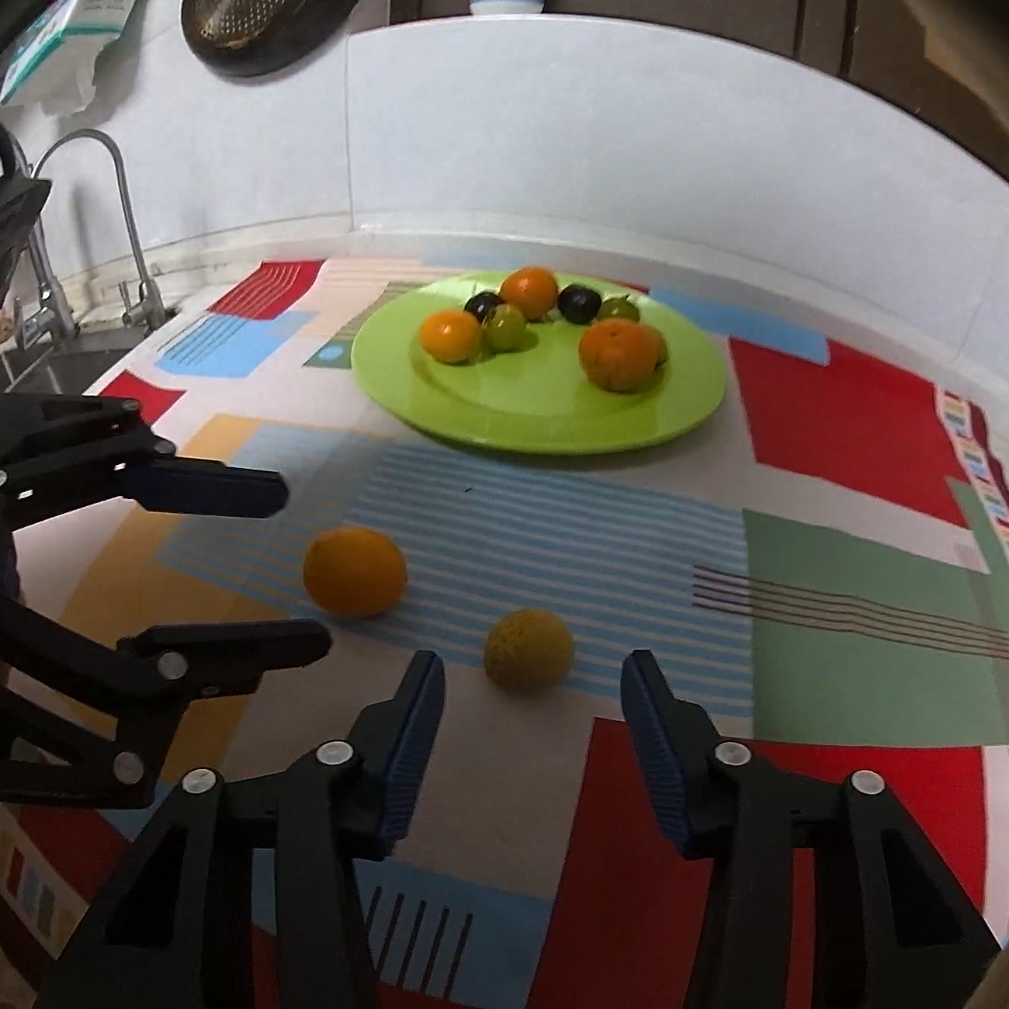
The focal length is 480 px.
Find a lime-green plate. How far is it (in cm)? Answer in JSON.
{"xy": [527, 400], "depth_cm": 24.1}
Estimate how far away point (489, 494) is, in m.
0.202
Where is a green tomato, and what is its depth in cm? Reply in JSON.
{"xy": [506, 331], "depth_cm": 25.8}
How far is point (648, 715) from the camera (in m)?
0.091
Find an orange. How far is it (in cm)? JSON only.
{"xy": [355, 569], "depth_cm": 14.3}
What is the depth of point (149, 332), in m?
0.350
